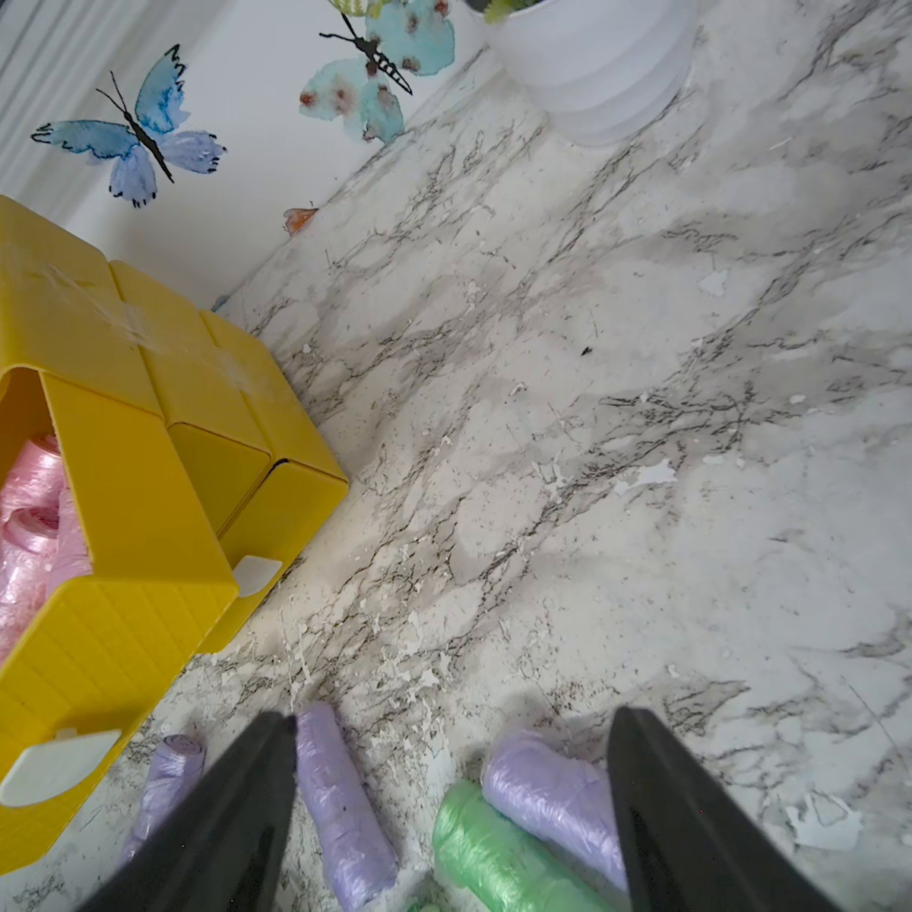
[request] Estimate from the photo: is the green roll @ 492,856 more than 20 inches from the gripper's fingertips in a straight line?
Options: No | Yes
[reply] No
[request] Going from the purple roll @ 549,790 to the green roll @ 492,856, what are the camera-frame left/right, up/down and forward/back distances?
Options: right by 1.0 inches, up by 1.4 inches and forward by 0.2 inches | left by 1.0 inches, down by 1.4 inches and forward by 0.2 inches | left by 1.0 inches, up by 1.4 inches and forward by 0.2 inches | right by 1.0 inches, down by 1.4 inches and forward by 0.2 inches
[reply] left by 1.0 inches, down by 1.4 inches and forward by 0.2 inches
